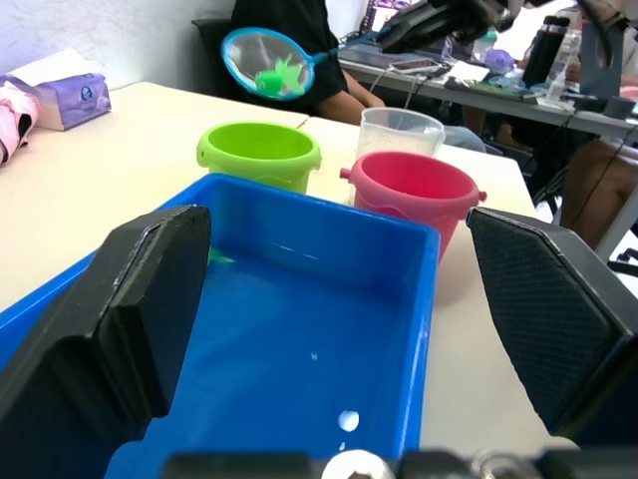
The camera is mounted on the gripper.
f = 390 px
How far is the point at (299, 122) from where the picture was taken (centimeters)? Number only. 73.5
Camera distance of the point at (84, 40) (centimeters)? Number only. 70.0
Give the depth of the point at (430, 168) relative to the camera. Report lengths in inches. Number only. 15.1
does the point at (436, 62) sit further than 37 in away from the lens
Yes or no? yes
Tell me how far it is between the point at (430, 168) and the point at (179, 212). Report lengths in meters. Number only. 0.339
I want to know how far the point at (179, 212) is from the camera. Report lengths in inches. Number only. 3.2
